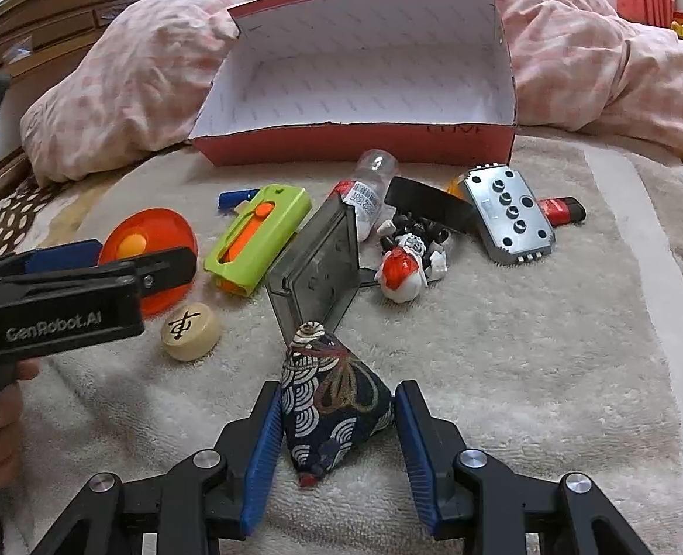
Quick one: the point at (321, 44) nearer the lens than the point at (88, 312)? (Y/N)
N
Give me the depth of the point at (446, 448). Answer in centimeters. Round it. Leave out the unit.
8
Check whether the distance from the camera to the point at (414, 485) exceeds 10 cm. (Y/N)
N
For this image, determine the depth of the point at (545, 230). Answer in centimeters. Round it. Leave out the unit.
18
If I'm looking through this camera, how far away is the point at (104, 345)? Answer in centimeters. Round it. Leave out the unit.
18
